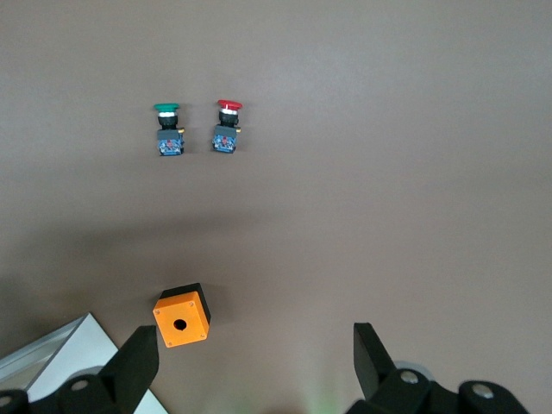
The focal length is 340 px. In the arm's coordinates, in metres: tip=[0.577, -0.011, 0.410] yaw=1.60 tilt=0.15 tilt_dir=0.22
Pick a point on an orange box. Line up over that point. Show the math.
Orange box: at (181, 310)
Going straight down, the gripper lands at: (262, 180)
Offset right in the picture ≈ -0.140 m
Offset up in the picture ≈ -0.207 m
Picture right, in the arm's axes = (cos(yaw), sin(yaw)) = (cos(1.60), sin(1.60)) = (-0.029, 1.000)
Picture up, in the arm's axes = (-sin(yaw), cos(yaw)) = (-1.000, -0.029)
Move = offset right * picture right + offset up * picture up = -0.140 * (-0.029, 1.000) + (-0.207) * (-1.000, -0.029) = (0.211, -0.134) m
Target = tip + move = (0.577, -0.011) + (0.211, -0.134) = (0.788, -0.145) m
Length of the move = sqrt(0.211^2 + (-0.134)^2) = 0.250 m
Lined up before the move (within 0.02 m)? 0.250 >= 0.02, so no
